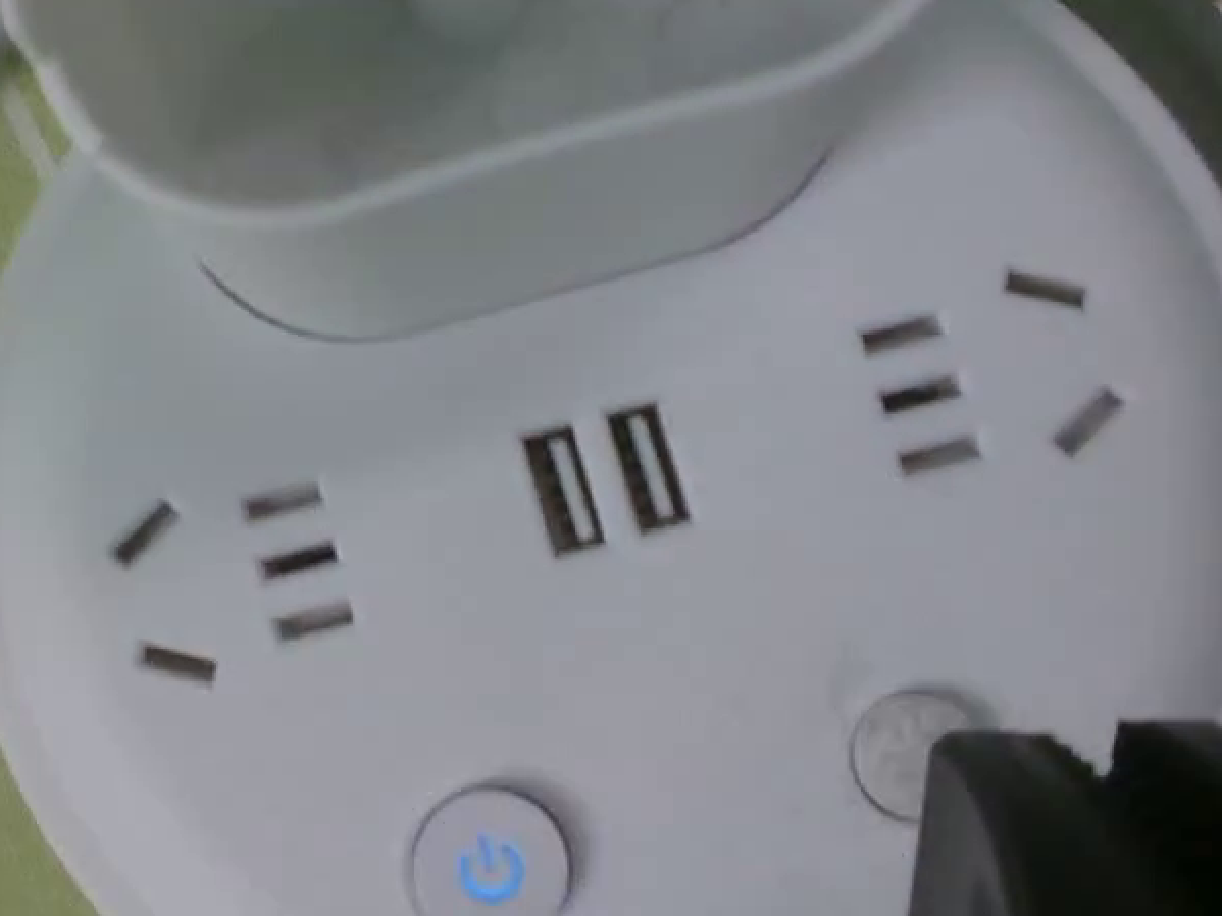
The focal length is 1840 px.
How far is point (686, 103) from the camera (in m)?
0.127
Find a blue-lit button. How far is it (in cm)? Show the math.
Location: (492, 855)
Edge pixels: (411, 871), (568, 871)
Span in pixels = 568 - 411 = 157 px
Real span ~ 1.5 cm
Depth = focal length * real span / span in pixels = 1840 * 1.5 / 157 = 17.6 cm
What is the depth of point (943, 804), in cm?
11.3
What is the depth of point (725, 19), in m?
0.173
